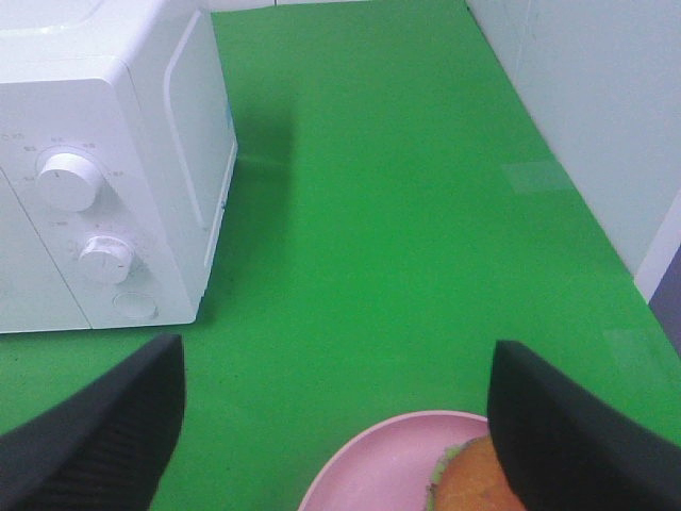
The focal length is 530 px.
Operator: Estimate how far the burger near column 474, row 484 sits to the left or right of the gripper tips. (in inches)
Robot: right: 2.9
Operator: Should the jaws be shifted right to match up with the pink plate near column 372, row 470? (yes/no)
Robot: yes
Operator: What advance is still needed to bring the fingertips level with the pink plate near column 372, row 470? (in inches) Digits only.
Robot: 7.4
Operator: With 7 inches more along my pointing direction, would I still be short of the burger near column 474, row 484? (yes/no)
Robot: no
